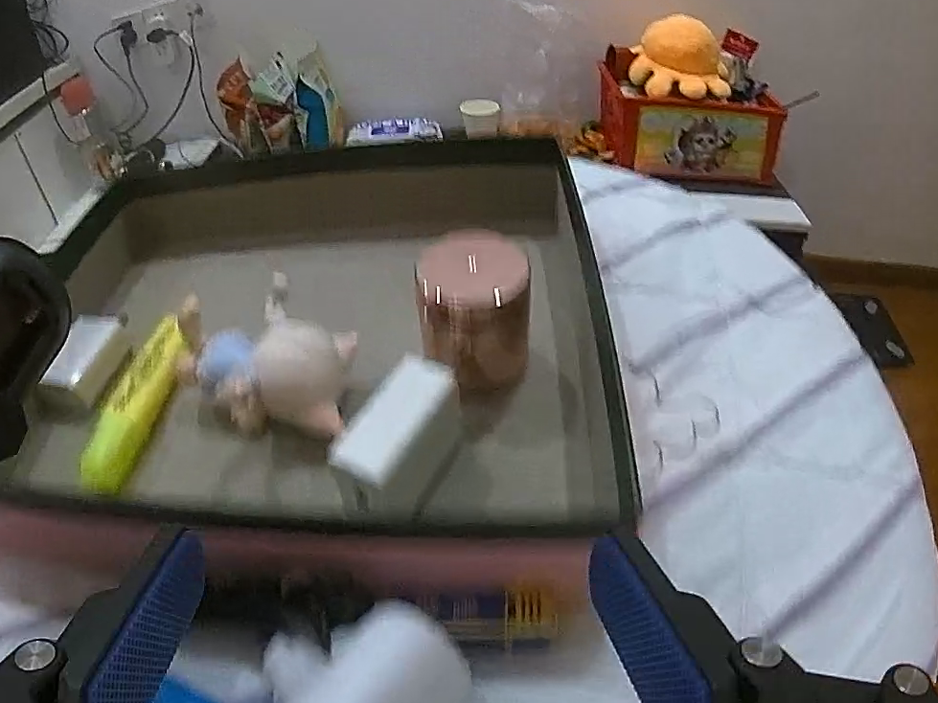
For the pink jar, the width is 0.044 m.
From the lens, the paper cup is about 1.031 m away.
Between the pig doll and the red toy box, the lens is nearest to the pig doll.
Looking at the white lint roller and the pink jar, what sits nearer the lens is the white lint roller.
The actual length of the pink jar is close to 0.068 m.
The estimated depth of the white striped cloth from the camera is 0.229 m.
